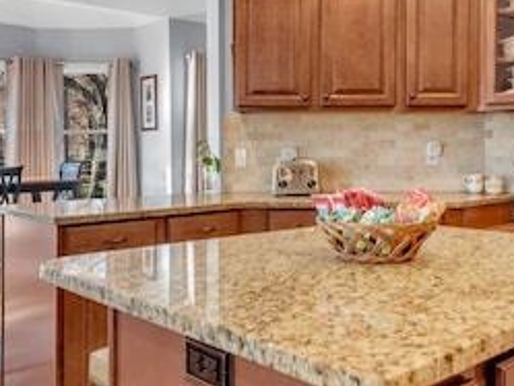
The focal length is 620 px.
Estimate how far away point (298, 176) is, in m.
3.609
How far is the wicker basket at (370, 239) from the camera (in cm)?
139.6
